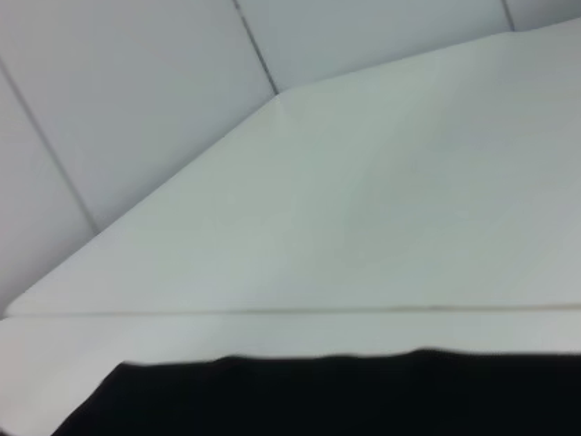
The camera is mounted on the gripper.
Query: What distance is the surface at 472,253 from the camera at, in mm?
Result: 608 mm.
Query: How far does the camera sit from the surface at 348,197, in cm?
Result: 80.8 cm.
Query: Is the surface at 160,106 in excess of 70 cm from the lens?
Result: Yes.
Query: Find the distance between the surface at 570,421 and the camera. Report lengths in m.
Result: 0.413 m.
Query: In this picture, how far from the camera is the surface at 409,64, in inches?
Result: 45.1 in.
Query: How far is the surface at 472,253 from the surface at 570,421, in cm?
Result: 20.8 cm.
